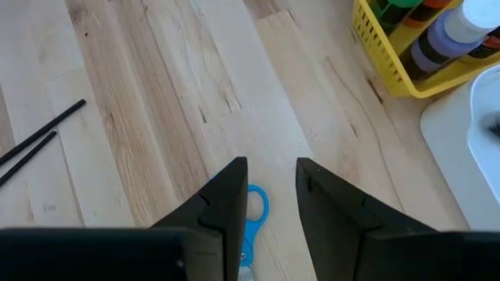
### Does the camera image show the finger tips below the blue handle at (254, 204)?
no

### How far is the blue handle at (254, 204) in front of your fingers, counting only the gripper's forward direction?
approx. 4.9 in

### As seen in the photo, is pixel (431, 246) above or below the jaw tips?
below

